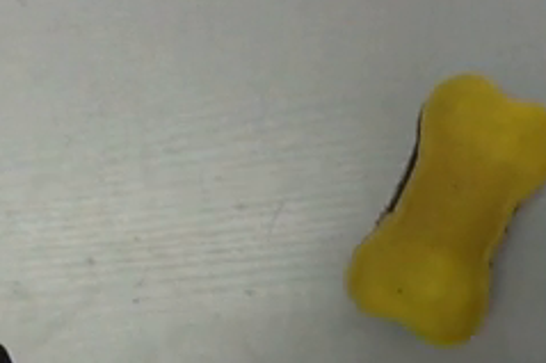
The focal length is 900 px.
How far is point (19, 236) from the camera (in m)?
0.273
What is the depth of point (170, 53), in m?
0.270
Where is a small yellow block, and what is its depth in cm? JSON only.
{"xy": [487, 147], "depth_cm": 24.4}
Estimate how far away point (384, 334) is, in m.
0.265
